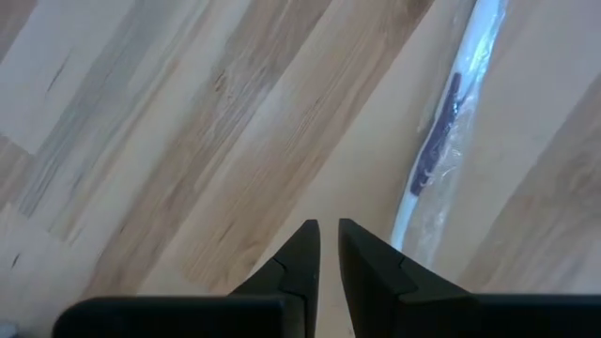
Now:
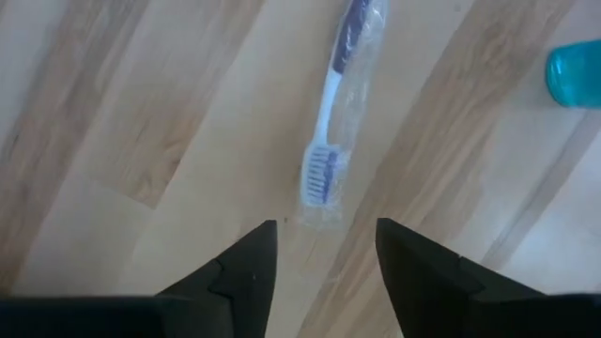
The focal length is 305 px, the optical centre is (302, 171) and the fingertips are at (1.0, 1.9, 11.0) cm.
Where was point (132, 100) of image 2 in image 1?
[223, 202]
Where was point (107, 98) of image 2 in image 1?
[203, 197]
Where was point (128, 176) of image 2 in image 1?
[207, 272]
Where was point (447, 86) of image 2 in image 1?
[529, 213]
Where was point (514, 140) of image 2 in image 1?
out of view
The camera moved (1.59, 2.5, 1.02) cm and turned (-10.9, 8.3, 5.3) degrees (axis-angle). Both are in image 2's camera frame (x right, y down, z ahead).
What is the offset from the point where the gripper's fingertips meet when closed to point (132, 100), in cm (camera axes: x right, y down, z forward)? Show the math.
Match in image 1: (223, 202)
Lens distortion: small
Corrected for the turn = (223, 202) rotated by (10.9, -8.3, -5.3) degrees = (175, 154)
Disparity in y = 154 - 100 = 54 px
Pixels from centre = 154 - 171 = -17 px
Depth = (focal length * move down - pixels from centre * move ahead) / disparity = (305 * 2.5 - (-17) * 1.02) / 54 = (762.5 - (-17.34)) / 54 = 779.84 / 54 = 14.4 cm
Right of the camera = (x - centre x) * depth / focal length = (132 - 302) * 14.4 / 305 = -8.0 cm
Down from the camera = (y - centre y) * depth / focal length = (100 - 171) * 14.4 / 305 = -3.4 cm
Offset = (right, down, depth) - fingertips = (-8.0, -3.4, 14.4) - (1.0, 1.9, 11.0) = (-9.0, -5.3, 3.4) cm
Would the fingertips close on that exact spot? no
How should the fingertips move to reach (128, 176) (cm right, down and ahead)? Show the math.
Match in image 1: (207, 272)
Lens distortion: small
Corrected for the turn = (207, 272) rotated by (10.9, -8.3, -5.3) degrees = (169, 225)
Disparity in y = 225 - 176 = 49 px
Pixels from centre = 225 - 171 = 54 px
Depth = (focal length * move down - pixels from centre * move ahead) / disparity = (305 * 2.5 - 54 * 1.02) / 49 = (762.5 - 55.08) / 49 = 707.42 / 49 = 14.4 cm
Right of the camera = (x - centre x) * depth / focal length = (128 - 302) * 14.4 / 305 = -8.2 cm
Down from the camera = (y - centre y) * depth / focal length = (176 - 171) * 14.4 / 305 = 0.2 cm
Offset = (right, down, depth) - fingertips = (-8.2, 0.2, 14.4) - (1.0, 1.9, 11.0) = (-9.2, -1.7, 3.4) cm
Would the fingertips close on that exact spot? no
